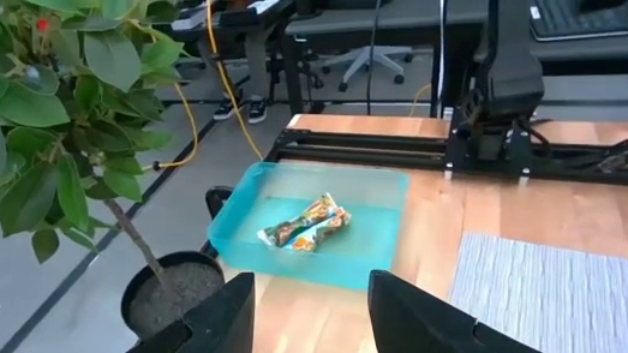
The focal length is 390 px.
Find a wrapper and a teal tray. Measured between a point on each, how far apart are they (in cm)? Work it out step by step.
Wrapper: at (275, 234), depth ≈ 59.7 cm
Teal tray: at (277, 187), depth ≈ 70.0 cm
Offset across the image ≈ 8.1 cm
Depth offset = 70.0 - 59.7 = 10.3 cm
Distance = sqrt(offset across the image^2 + depth offset^2) = sqrt(8.1^2 + 10.3^2) = 13.1 cm
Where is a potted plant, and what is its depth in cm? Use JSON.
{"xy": [18, 79], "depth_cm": 19.5}
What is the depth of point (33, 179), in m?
0.225
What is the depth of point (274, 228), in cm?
60.4
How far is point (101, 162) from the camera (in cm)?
26.9
